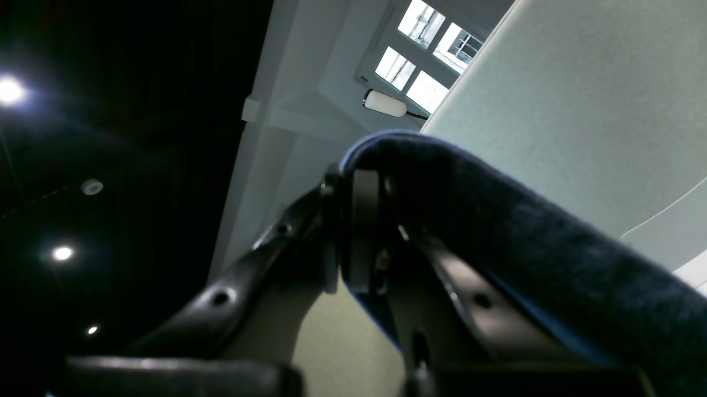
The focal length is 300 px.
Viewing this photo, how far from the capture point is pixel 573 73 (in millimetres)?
397

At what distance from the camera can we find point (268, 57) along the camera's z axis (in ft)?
7.199

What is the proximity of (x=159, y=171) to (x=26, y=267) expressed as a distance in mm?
994

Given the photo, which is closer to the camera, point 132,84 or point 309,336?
point 309,336

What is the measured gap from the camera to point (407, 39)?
228.2cm

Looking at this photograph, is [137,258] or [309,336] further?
[137,258]

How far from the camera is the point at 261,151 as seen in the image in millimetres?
2592

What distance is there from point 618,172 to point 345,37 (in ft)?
7.658

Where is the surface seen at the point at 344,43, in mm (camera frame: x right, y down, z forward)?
(-106, -1244, 2354)

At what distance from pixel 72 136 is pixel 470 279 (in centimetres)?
234.6

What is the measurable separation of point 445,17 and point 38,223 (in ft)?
9.821

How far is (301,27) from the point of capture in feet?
6.904

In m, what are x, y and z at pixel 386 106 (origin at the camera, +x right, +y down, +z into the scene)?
(0.091, -0.307, 0.963)

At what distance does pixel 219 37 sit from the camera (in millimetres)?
1974

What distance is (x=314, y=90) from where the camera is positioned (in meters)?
2.537

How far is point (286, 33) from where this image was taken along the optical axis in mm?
2082
